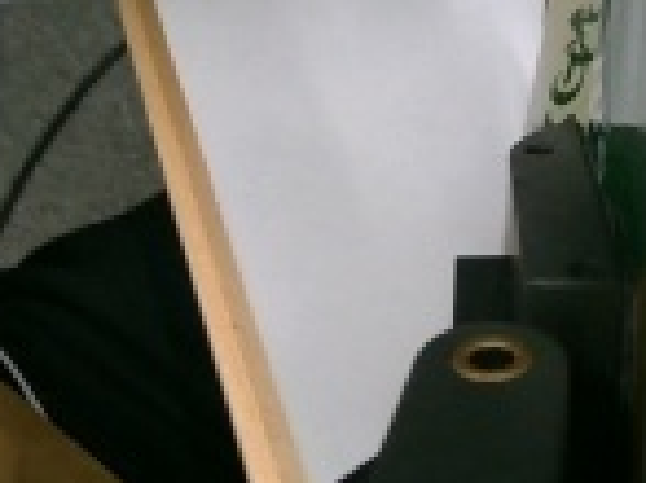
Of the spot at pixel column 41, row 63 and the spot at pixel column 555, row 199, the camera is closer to the spot at pixel column 555, row 199.
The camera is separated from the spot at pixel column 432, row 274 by 9.7 in.
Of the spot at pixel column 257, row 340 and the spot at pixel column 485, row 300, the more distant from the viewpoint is the spot at pixel column 257, row 340.
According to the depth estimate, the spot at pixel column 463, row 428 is 2.5 in from the camera.
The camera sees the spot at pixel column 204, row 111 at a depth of 11.3 in.
